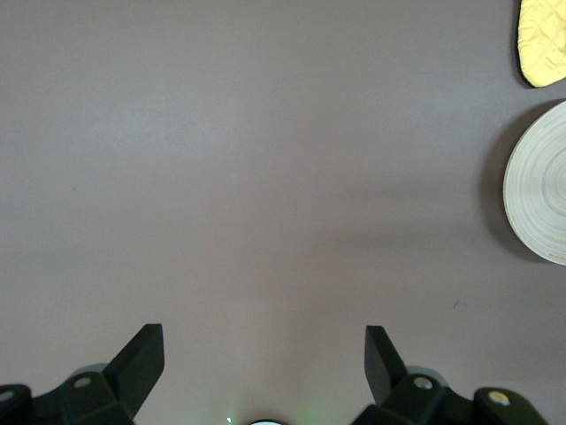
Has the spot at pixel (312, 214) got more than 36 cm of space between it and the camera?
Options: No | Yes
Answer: Yes
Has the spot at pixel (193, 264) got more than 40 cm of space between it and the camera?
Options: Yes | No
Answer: Yes
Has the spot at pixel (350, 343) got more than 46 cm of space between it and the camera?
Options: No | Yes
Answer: Yes
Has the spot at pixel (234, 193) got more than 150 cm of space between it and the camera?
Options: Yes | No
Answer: No
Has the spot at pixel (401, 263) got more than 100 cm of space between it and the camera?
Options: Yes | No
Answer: No
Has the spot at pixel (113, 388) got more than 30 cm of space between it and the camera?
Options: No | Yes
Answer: No
